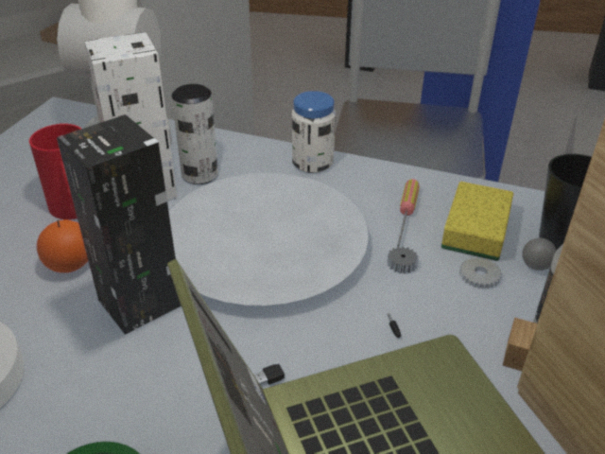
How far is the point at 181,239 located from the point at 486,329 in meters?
0.38

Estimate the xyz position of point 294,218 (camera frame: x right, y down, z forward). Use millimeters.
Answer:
(-11, -11, 871)

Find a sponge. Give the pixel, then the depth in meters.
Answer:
[477, 220], 0.822 meters

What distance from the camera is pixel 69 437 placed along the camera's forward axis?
0.61m

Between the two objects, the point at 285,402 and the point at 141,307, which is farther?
the point at 141,307

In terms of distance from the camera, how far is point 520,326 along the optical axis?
0.68m

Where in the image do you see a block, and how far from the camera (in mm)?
(519, 343), 666 mm

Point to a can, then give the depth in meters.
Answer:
[195,133], 0.882 meters

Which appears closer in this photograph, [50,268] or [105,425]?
[105,425]

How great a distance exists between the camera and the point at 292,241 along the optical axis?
834 millimetres

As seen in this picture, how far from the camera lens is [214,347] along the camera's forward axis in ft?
1.53

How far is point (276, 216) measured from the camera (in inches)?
34.46

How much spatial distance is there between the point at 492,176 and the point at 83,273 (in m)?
1.77

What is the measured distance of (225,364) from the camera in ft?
1.57

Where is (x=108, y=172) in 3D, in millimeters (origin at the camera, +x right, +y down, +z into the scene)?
(-176, -49, 597)

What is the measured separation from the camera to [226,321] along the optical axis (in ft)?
2.40

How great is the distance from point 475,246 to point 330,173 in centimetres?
24.8

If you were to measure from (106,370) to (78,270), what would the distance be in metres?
0.17

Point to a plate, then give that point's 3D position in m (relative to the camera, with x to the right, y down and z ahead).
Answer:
[267,238], at (-0.045, 0.015, 0.838)

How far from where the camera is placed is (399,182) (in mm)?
946
